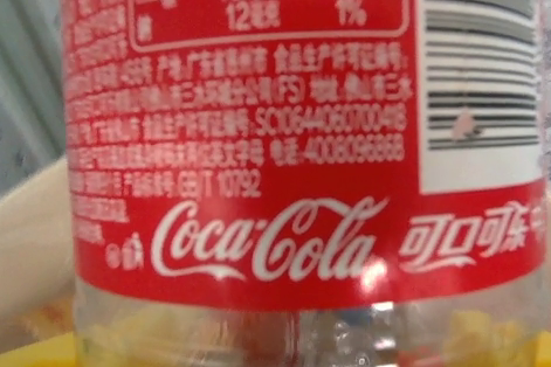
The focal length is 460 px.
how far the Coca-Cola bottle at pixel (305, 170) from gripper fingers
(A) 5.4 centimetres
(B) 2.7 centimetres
(A) 5.4 centimetres
